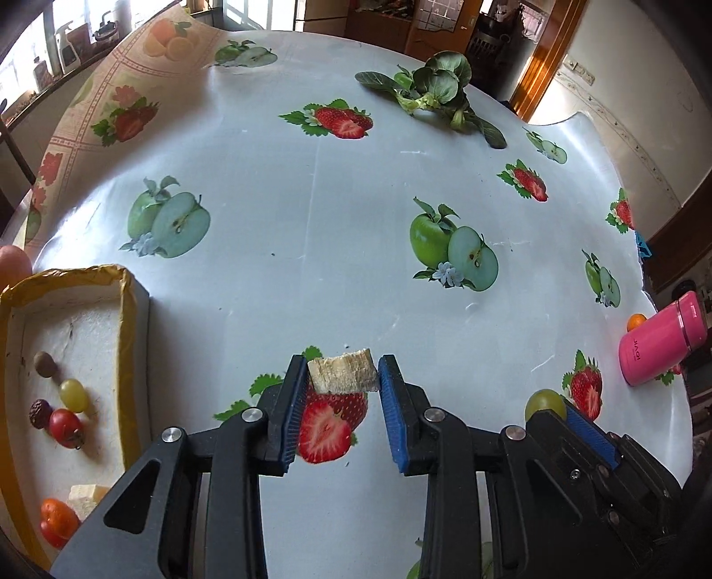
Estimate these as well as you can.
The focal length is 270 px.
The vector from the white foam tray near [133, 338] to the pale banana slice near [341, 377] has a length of 14 centimeters.
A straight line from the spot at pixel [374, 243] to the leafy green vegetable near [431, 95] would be 22 centimeters long.
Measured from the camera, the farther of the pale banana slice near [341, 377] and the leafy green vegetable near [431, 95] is the leafy green vegetable.
